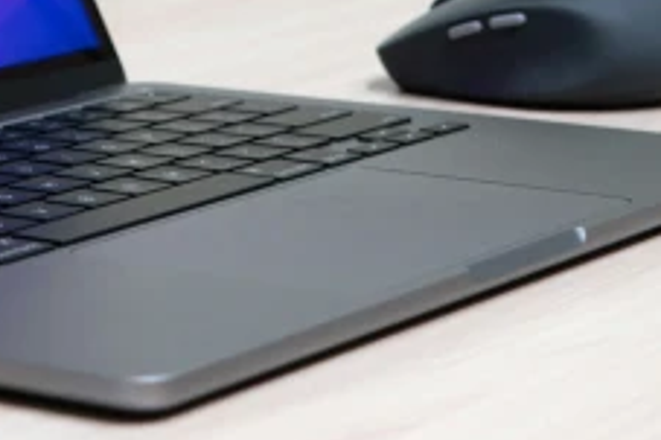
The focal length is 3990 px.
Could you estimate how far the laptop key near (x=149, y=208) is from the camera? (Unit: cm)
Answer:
Roughly 110.9 centimeters
